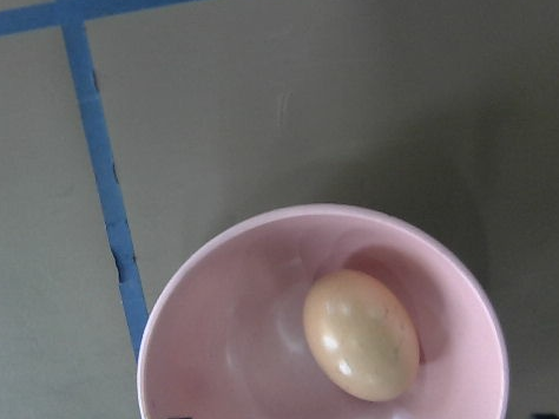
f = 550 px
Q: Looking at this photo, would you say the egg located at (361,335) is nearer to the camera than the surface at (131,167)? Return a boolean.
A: True
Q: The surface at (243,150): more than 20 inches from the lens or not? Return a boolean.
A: False
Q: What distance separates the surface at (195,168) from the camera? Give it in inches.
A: I'd say 9.5 inches.
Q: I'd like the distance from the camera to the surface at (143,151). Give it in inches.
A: 9.5 inches, roughly.
